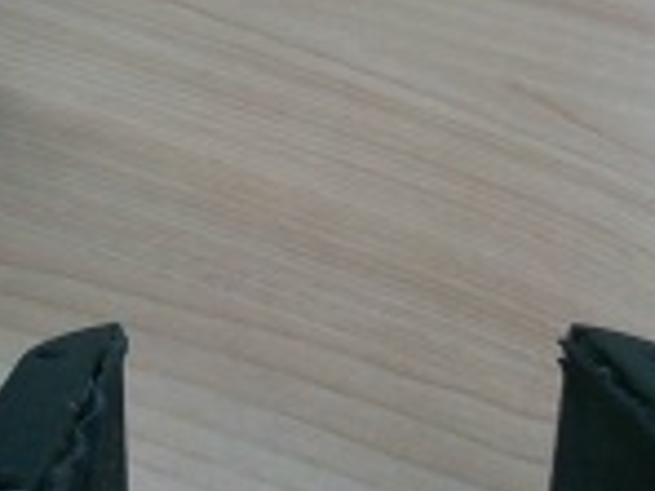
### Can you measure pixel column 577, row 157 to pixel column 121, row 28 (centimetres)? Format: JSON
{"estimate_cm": 11.9}

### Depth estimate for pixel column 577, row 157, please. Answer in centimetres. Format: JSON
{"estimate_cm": 24.0}

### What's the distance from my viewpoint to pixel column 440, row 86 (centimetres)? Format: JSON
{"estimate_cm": 25.1}

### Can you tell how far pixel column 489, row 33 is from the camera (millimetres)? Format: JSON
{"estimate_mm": 269}

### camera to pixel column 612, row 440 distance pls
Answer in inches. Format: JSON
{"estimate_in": 3.6}

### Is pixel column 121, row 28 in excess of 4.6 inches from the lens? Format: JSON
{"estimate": true}

